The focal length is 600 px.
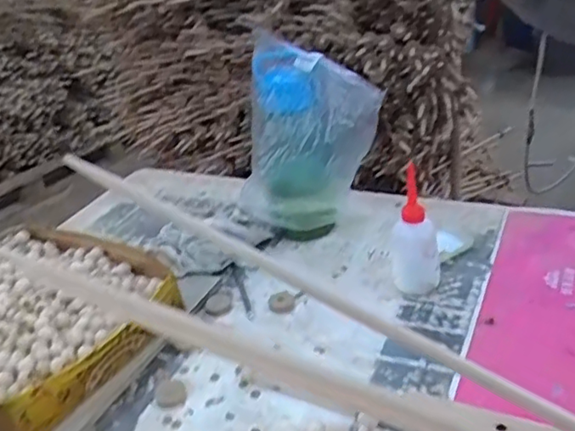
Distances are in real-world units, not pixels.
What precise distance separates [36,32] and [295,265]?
2.067 meters

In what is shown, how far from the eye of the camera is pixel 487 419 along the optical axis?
586mm

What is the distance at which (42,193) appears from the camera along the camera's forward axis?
251.7cm

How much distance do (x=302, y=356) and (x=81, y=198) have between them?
6.610 feet

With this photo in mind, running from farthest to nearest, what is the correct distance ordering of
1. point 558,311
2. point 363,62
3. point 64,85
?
point 64,85 > point 363,62 > point 558,311

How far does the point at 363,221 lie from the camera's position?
95.8cm

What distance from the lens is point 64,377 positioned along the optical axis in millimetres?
632

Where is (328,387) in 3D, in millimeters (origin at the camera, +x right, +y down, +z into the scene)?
(46, 196, 679)

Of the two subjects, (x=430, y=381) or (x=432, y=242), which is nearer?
(x=430, y=381)

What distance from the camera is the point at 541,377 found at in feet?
2.058

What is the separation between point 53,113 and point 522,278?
2.255 metres

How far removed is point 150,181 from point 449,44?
2.515 feet

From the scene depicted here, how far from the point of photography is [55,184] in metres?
2.545

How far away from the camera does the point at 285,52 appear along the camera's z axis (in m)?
0.835

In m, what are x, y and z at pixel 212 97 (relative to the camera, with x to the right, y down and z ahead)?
(-0.192, -0.305, 1.533)

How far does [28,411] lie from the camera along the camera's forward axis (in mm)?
612

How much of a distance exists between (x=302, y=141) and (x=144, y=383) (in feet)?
1.207

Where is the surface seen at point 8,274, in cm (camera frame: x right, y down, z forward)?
(-38.7, 8.2, 82.9)

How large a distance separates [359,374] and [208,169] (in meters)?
1.005

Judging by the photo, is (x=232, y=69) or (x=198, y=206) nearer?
(x=198, y=206)

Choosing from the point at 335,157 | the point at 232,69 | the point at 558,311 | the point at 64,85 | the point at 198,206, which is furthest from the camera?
the point at 64,85

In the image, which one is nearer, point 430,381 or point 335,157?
point 430,381

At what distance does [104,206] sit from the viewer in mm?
1159
